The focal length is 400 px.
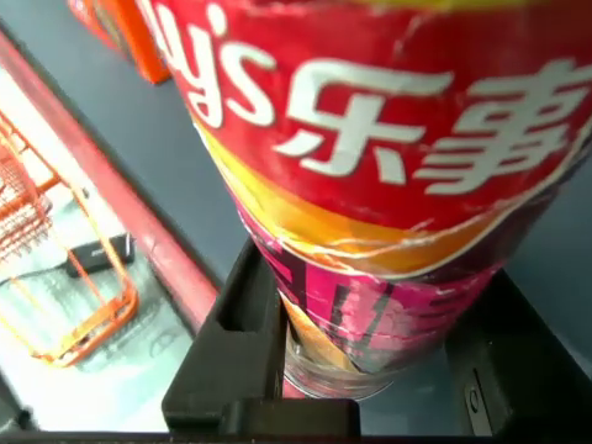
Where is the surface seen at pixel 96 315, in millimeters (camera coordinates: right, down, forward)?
(-626, 295, 1347)

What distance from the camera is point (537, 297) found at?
0.260 metres

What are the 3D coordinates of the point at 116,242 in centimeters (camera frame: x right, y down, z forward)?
(-61.7, 7.0, 146.9)

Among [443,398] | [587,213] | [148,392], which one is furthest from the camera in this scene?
[148,392]

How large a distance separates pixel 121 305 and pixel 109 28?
1137mm

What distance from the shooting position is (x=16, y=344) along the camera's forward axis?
136.7cm

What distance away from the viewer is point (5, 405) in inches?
14.64

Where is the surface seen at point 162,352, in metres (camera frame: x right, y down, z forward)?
(-0.408, 0.400, 1.292)

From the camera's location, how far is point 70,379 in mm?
1284

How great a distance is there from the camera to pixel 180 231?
30.9 cm

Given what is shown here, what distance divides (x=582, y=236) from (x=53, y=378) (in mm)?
1454

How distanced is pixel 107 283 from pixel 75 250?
171 mm

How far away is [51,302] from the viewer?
1445 millimetres

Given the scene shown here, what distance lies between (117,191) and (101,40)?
22.6 centimetres

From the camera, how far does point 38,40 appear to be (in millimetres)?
477

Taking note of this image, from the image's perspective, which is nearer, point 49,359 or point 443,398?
point 443,398

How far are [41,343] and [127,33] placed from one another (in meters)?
1.331

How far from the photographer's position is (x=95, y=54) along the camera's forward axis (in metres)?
0.450

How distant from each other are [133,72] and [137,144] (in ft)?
0.350

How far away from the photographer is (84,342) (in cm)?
132.3

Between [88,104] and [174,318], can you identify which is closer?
[88,104]

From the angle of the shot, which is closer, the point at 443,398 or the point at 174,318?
the point at 443,398

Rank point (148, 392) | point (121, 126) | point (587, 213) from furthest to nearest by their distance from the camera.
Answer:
point (148, 392)
point (121, 126)
point (587, 213)
